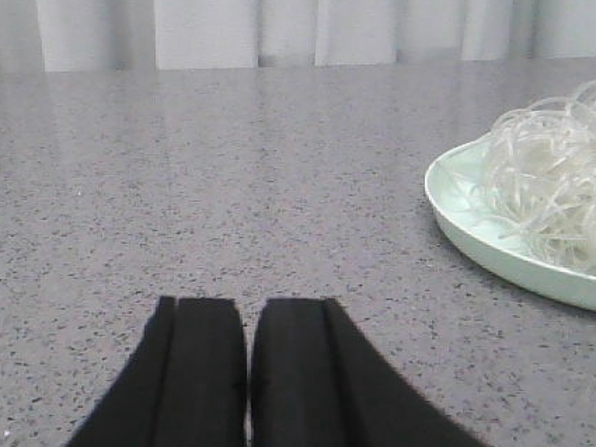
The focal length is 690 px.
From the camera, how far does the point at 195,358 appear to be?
9.7 cm

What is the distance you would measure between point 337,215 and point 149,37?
0.42 m

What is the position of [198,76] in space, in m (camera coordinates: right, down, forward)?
(-0.100, -0.148, 0.682)

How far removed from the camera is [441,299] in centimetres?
29.8

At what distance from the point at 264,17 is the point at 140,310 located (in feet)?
1.59

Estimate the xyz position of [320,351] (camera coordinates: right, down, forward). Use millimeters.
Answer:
(3, 19, 102)

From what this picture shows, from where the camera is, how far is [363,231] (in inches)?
14.04

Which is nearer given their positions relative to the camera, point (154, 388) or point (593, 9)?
point (154, 388)

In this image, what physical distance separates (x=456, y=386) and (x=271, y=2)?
542mm

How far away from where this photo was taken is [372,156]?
18.01 inches

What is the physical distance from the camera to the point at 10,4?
2.286 feet

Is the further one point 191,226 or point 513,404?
point 191,226

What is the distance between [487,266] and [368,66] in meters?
0.43

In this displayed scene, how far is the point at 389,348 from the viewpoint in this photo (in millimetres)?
266

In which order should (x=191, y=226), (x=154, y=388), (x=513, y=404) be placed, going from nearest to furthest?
1. (x=154, y=388)
2. (x=513, y=404)
3. (x=191, y=226)

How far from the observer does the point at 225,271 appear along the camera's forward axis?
12.61 inches

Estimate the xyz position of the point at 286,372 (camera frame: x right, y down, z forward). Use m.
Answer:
(-0.002, 0.021, 0.097)

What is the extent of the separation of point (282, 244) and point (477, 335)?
10.9cm

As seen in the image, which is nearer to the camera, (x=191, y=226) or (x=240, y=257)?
(x=240, y=257)

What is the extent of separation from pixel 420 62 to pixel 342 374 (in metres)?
0.67

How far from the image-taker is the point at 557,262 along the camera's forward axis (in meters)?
0.30

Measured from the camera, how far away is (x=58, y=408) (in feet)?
0.77

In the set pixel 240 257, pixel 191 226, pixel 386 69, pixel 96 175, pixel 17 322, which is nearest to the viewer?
pixel 17 322
